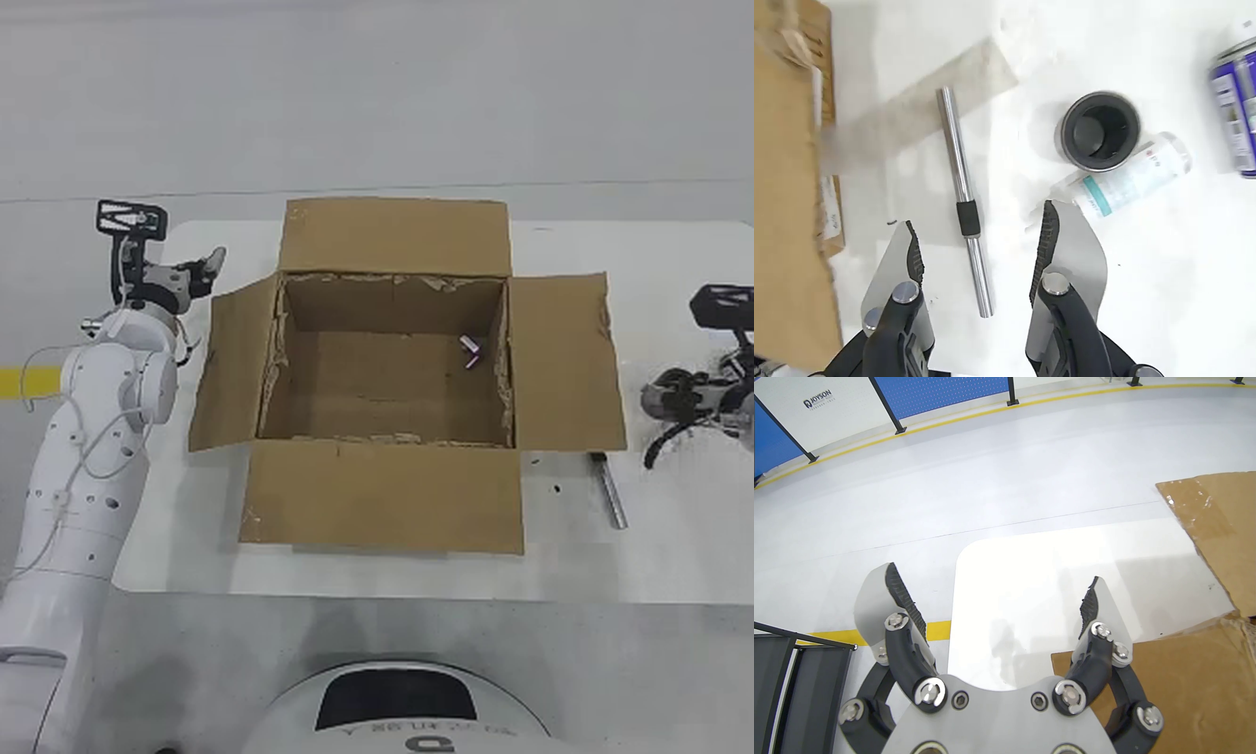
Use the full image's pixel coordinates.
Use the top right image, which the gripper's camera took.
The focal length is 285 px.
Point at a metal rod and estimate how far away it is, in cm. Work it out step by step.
Pixel: (962, 186)
Edge pixels: (946, 87), (986, 317)
Size in the image = sqrt((986 - 946)^2 + (317 - 87)^2) = 233 px
True size ≈ 23.5 cm
Distance from the camera = focal length * true size / size in the image = 285 * 23.5 / 233 = 28.7 cm
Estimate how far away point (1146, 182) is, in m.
0.229
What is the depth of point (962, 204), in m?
0.275
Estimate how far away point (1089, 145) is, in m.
0.238
